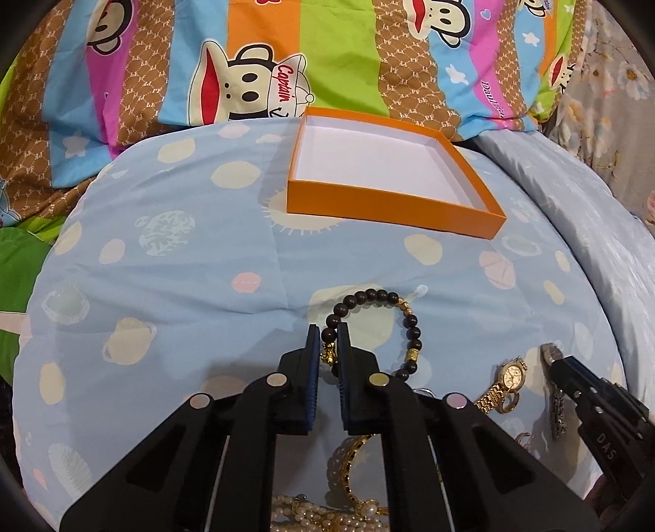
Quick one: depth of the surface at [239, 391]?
roughly 4.5 inches

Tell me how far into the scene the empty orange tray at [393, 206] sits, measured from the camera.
roughly 7.6 inches

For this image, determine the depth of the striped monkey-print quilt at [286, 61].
roughly 12.7 inches

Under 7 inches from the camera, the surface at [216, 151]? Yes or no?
no

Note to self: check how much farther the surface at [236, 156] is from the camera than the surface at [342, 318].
roughly 3.8 inches

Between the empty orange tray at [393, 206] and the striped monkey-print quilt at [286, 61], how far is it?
roughly 13.8 inches

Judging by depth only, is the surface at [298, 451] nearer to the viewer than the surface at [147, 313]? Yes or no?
yes

